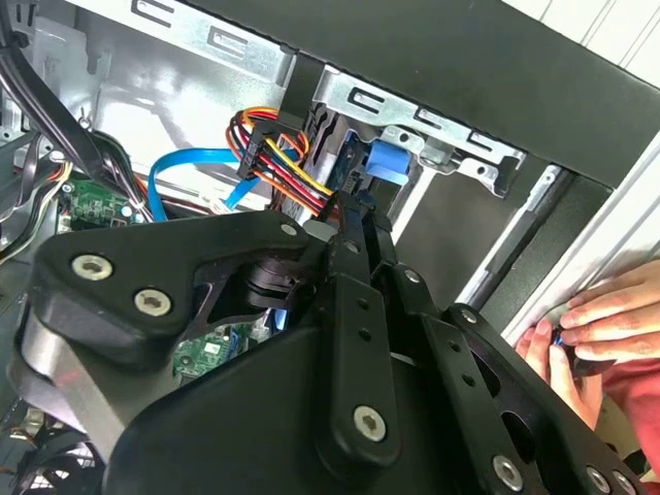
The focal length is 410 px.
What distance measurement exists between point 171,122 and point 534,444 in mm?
294

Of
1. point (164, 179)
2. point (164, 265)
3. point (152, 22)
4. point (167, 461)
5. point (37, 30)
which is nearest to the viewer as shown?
point (167, 461)

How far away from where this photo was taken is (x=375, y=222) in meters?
0.150

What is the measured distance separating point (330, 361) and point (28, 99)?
0.170 meters

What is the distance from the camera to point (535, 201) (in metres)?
0.164

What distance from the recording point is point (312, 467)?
0.060 m

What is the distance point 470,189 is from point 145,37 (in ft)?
0.755

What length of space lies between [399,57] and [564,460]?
0.379ft

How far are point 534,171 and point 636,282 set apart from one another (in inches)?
12.80

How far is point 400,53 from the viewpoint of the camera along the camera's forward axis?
0.420ft

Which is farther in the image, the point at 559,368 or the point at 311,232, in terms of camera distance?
the point at 559,368

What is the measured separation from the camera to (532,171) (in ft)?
0.513

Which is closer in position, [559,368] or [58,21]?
[58,21]

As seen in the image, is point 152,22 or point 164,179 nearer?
point 152,22

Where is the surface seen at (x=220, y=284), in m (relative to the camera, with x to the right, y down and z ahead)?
(-0.025, 0.009, 0.096)

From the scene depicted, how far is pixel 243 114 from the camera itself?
171 millimetres

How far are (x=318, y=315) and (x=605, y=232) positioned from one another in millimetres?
400

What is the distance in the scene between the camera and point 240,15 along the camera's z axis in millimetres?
119

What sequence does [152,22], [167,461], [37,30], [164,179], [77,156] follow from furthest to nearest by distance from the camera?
[164,179], [37,30], [77,156], [152,22], [167,461]

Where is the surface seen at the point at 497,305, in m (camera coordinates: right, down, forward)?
(0.076, 0.027, 0.183)

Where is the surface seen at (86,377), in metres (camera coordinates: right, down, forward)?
(-0.038, 0.021, 0.063)

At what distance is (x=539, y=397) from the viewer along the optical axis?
9.5 cm

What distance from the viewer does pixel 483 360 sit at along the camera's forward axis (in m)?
0.107
